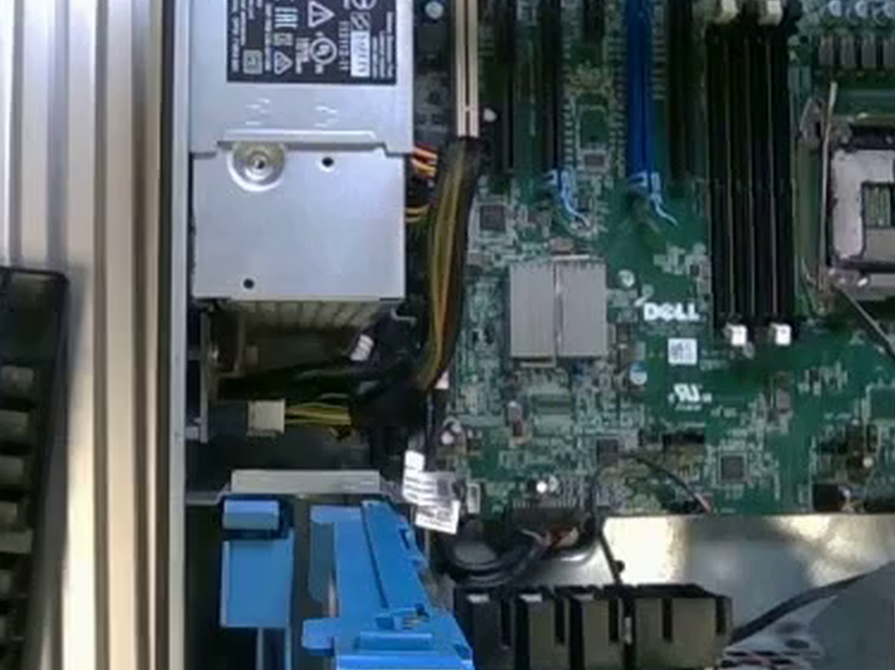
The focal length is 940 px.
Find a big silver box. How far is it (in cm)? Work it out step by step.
Pixel: (299, 165)
Edge pixels: (180, 40), (409, 40)
Size in pixels = 409 - 180 = 229 px
Physical size: about 6.8 cm
Depth = focal length * physical size / size in pixels = 940 * 6.8 / 229 = 27.9 cm
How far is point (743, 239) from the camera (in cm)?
43.6
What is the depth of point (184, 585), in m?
0.267
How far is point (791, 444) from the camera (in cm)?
43.3
